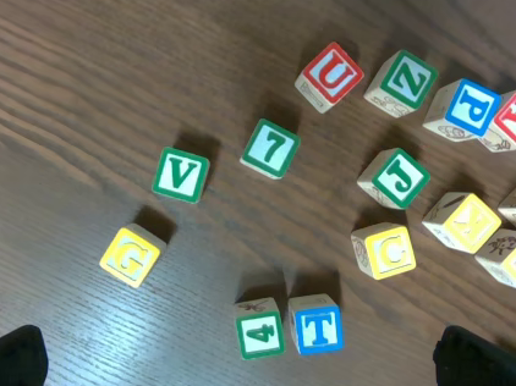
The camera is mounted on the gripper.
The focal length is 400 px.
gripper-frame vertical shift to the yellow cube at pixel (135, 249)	6.5 centimetres down
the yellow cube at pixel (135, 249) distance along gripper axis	14.9 centimetres
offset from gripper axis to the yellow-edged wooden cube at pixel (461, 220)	15.0 centimetres to the right and 5.0 centimetres down
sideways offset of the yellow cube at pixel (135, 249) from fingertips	6.6 centimetres to the left
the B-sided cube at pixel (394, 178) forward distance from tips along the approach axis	17.2 centimetres
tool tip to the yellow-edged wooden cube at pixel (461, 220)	22.7 centimetres
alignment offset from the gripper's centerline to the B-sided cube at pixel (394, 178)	10.3 centimetres to the right and 2.4 centimetres down
